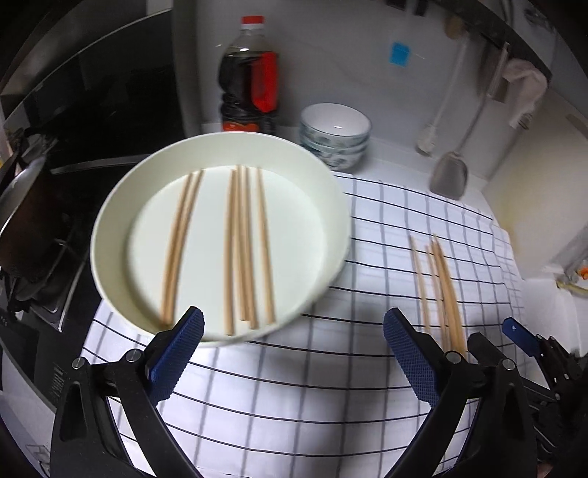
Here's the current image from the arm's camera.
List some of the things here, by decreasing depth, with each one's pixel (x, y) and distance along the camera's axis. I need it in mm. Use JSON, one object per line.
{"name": "metal spatula", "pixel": [449, 177], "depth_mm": 350}
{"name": "ceramic bowl", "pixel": [336, 125], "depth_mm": 343}
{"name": "ceramic bowl", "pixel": [336, 159], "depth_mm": 333}
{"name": "ceramic bowl", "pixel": [309, 222], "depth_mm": 284}
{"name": "wooden chopstick", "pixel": [422, 290], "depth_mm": 272}
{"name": "wooden chopstick", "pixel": [441, 320], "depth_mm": 247}
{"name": "plastic sauce bottle", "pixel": [248, 75], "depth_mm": 247}
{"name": "wooden chopstick", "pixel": [172, 244], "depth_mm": 241}
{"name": "wooden chopstick", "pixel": [458, 342], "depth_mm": 227}
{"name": "wooden chopstick", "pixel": [241, 288], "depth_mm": 223}
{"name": "wooden chopstick", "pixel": [269, 304], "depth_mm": 217}
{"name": "wooden chopstick", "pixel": [251, 308], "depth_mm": 212}
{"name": "wooden chopstick", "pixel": [229, 325], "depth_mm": 200}
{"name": "wooden chopstick", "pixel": [168, 316], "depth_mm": 196}
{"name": "checkered cloth", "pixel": [324, 394], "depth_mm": 192}

